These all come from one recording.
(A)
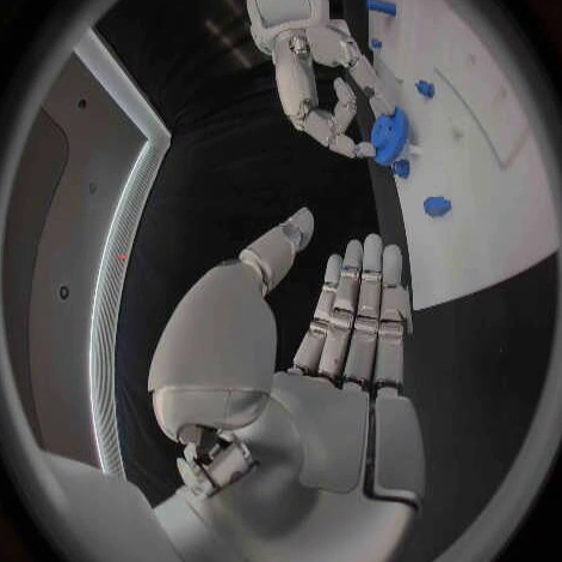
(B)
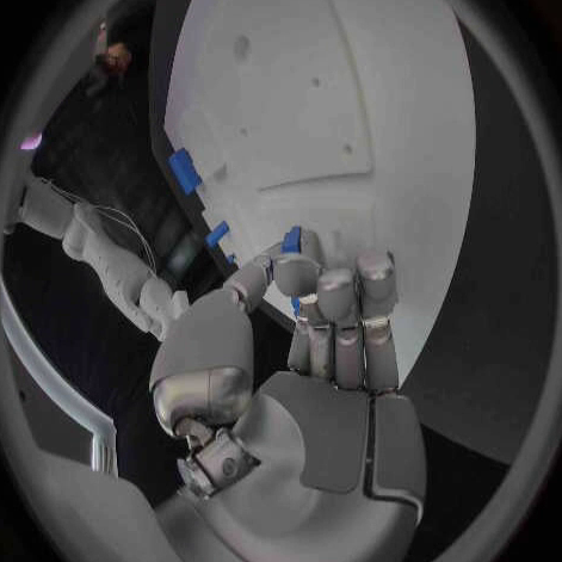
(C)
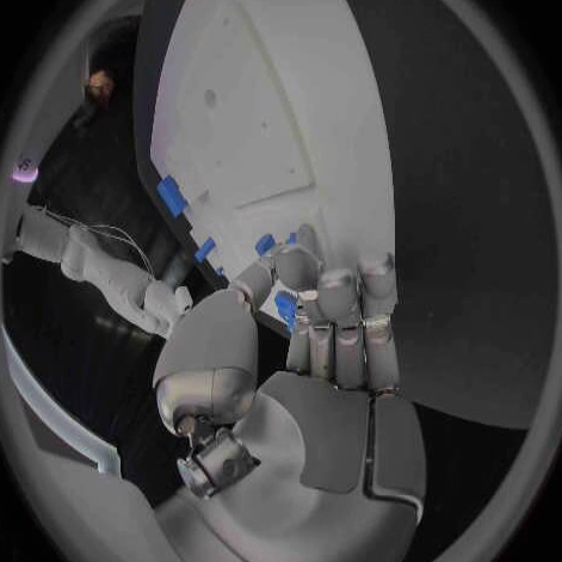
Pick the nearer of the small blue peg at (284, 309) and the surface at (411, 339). The surface at (411, 339) is closer.
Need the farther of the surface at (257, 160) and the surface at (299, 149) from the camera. The surface at (257, 160) is deeper.
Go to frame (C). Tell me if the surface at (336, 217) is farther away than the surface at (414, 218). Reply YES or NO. YES.
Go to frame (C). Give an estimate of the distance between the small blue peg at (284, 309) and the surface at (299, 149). About 190 millimeters, straight-line.
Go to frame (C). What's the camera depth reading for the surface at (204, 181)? The depth is 183 millimeters.
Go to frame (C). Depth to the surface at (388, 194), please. Around 79 millimeters.
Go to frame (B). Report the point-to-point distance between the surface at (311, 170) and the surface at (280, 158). Straight line: 27 millimeters.
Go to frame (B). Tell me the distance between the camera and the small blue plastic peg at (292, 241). About 125 millimeters.
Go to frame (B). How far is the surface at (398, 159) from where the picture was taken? Looks like 59 millimeters.
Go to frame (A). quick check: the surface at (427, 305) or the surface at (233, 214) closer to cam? the surface at (427, 305)
